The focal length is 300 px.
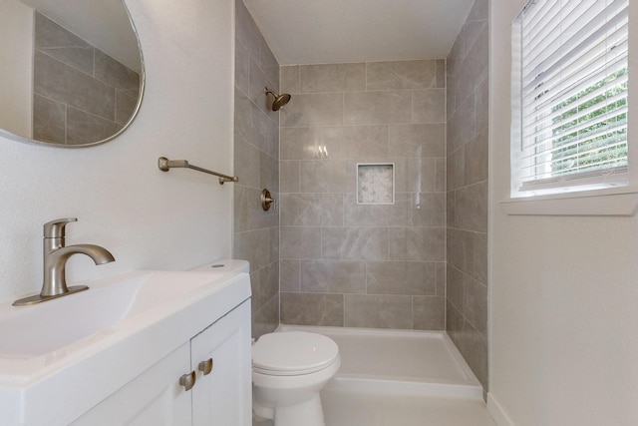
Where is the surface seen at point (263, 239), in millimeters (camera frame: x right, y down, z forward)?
(-400, 194, 2184)

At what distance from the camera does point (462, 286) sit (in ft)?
6.74

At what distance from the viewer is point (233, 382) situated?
835 millimetres

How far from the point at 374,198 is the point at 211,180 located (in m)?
1.48

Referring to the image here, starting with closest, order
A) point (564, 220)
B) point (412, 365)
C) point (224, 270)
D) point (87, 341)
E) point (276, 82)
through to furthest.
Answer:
1. point (87, 341)
2. point (564, 220)
3. point (224, 270)
4. point (412, 365)
5. point (276, 82)

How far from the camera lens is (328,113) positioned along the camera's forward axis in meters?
2.57

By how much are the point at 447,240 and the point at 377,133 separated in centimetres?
105

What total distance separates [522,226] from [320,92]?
6.22ft

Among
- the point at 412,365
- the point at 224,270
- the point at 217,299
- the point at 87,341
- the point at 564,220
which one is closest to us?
the point at 87,341

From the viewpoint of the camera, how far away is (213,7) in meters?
1.51

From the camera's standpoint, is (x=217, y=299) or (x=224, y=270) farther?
(x=224, y=270)

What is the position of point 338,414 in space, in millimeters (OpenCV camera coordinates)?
(104, 1078, 1618)

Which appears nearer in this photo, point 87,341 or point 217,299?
point 87,341

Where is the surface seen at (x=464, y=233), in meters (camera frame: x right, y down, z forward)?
(0.97, 0.14, 2.02)

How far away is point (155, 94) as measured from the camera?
110cm

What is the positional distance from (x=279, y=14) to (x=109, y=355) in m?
2.10

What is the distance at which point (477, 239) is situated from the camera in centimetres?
179

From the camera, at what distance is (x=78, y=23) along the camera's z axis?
0.83m

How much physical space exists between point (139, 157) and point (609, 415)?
5.28 feet

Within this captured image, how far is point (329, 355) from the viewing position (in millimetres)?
1359

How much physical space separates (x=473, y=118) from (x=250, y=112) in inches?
54.3

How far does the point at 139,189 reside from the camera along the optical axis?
1.02m

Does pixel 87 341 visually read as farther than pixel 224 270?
No
